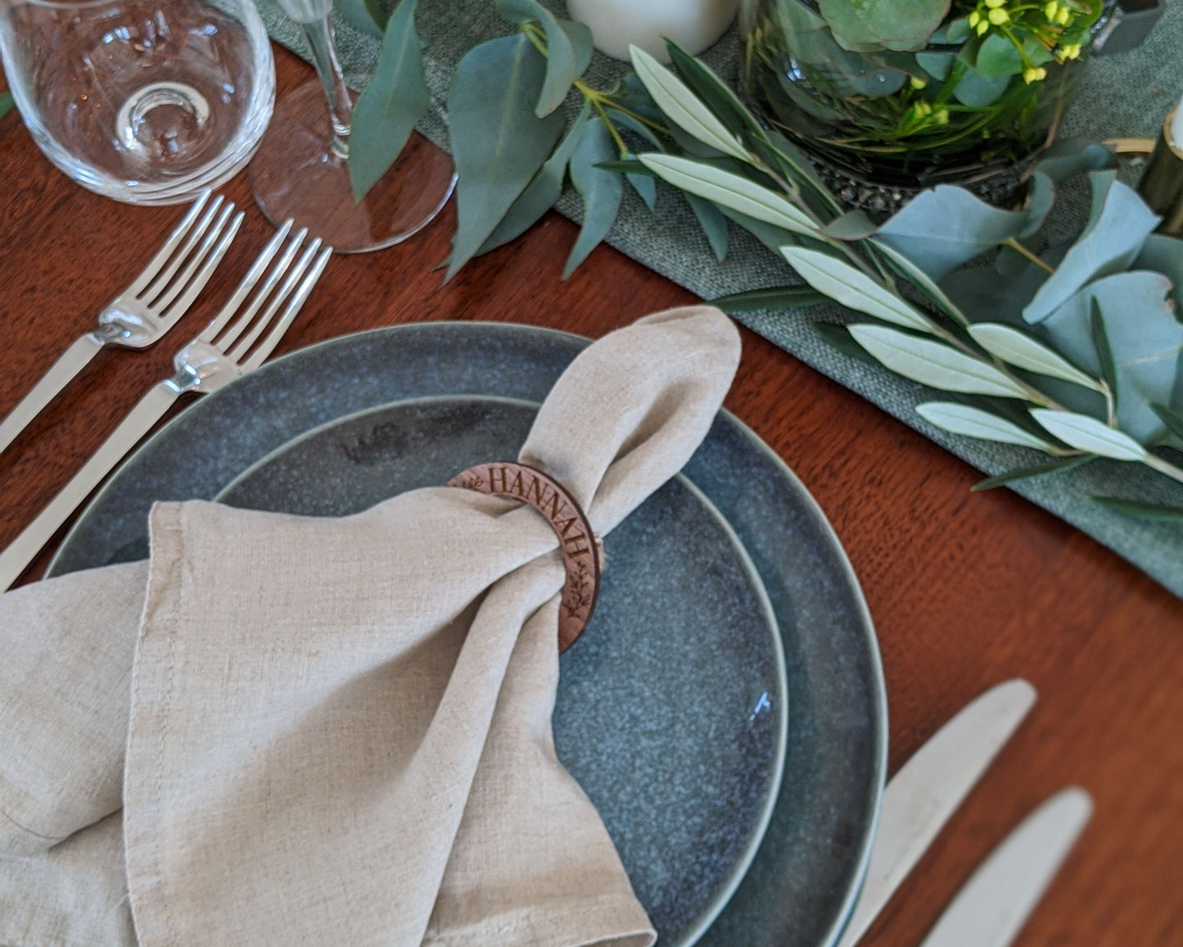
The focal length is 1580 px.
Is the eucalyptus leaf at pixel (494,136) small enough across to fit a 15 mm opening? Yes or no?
no
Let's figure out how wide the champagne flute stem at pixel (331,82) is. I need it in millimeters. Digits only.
8
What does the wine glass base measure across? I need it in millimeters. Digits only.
70
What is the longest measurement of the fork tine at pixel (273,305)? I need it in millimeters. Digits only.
52
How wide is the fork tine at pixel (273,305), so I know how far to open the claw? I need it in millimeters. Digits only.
4
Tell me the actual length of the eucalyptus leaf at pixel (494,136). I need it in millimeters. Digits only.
85
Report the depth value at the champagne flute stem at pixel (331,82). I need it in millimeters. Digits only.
560
